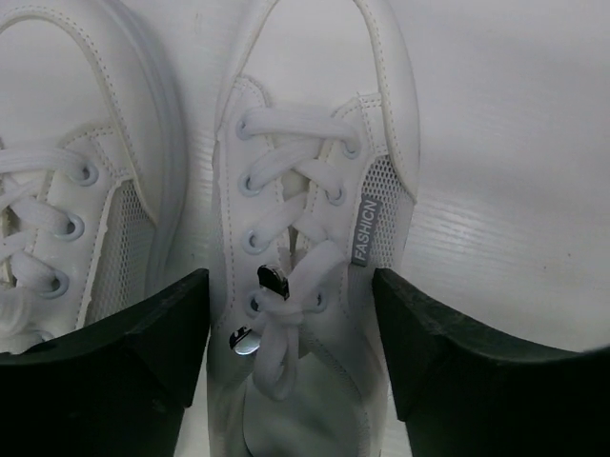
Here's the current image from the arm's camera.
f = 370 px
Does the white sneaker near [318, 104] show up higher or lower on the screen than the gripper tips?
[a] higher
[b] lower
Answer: a
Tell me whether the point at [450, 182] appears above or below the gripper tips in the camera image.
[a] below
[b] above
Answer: b
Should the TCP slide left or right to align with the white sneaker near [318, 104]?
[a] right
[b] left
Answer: a
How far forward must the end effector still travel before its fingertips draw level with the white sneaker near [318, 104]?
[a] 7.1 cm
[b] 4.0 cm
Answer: b
